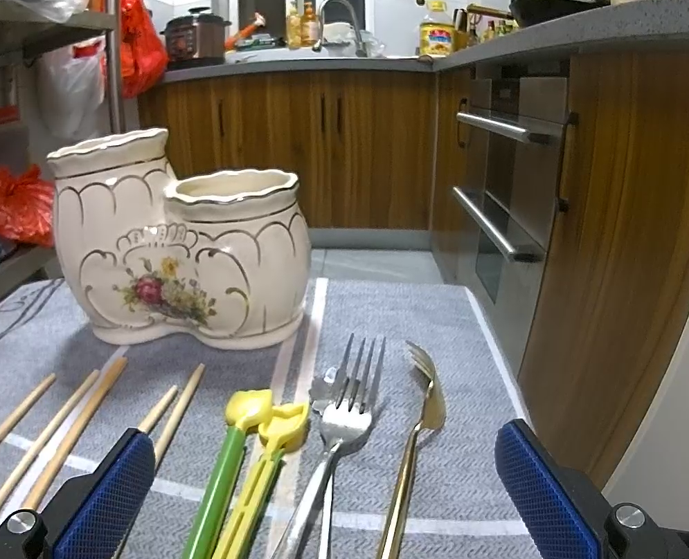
1. Between the point at (365, 227) and the green clip at (206, 533), how far is it? Round it.
166 centimetres
2. Between the point at (215, 498) and the point at (386, 300), how far is it? Round it.
20 centimetres
3. Between the point at (429, 45) and the point at (473, 533), how far is it? Round it.
195 centimetres
4. Between the point at (14, 59) and the point at (271, 348), how far is it? Round it.
113 centimetres
5. Measure how much further back the point at (429, 45) is relative to the green clip at (206, 533). Round it.
155 centimetres
